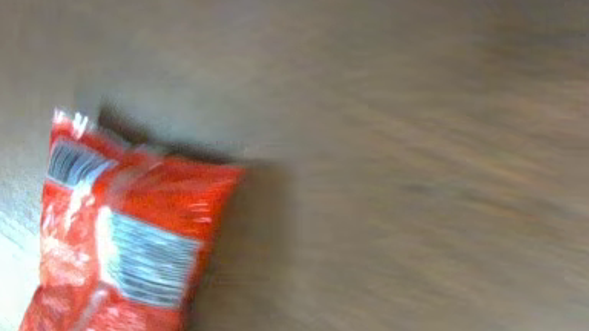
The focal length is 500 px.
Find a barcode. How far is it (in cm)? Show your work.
Position in the image: (77, 164)
Endpoints: (68, 186), (87, 147)
Span in pixels = √((87 - 68)² + (186 - 147)²) = 43 px
Real span ≈ 2.0 cm
Depth = focal length × real span / span in pixels = 500 × 2.0 / 43 = 23.3 cm
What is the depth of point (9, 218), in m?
0.309
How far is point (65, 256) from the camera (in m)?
0.231
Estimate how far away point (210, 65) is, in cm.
22.0
